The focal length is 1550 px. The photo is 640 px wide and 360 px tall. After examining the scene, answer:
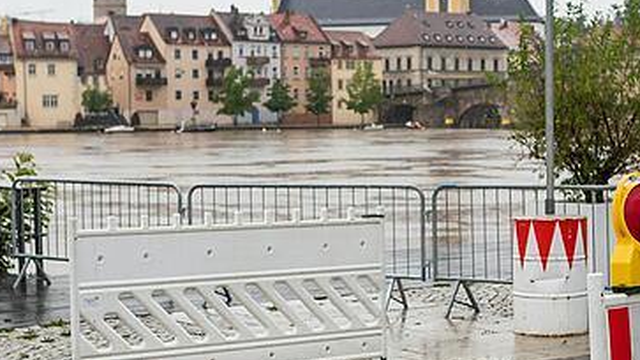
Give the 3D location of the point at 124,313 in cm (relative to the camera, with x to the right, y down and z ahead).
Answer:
(-116, 79, 922)

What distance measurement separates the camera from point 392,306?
14156 millimetres

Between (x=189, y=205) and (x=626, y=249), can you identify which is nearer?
(x=626, y=249)

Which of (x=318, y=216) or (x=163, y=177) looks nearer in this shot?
(x=318, y=216)

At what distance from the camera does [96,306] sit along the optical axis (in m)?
9.23

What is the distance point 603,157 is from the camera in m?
18.2

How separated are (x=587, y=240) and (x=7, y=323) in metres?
4.92

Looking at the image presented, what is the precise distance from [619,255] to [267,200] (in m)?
28.8

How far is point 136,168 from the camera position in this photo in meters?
55.0

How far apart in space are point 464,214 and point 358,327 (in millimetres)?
15733

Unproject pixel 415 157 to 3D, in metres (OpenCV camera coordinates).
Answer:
(3.91, -0.91, 63.76)

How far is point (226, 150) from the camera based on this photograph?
79974 millimetres

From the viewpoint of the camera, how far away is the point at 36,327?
42.4ft

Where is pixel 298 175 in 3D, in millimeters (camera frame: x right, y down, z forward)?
(-650, -133, 48137)

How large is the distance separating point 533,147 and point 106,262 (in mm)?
10302

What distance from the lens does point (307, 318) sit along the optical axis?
1053 cm

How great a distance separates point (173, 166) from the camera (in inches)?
2249

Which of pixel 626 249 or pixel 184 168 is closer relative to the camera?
pixel 626 249

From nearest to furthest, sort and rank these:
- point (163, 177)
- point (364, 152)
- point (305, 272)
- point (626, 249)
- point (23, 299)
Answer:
point (626, 249), point (305, 272), point (23, 299), point (163, 177), point (364, 152)

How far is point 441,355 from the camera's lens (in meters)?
11.2

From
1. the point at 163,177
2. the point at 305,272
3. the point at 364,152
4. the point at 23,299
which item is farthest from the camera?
the point at 364,152

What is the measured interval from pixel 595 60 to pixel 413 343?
711 cm

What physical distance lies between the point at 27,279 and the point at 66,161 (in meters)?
49.5
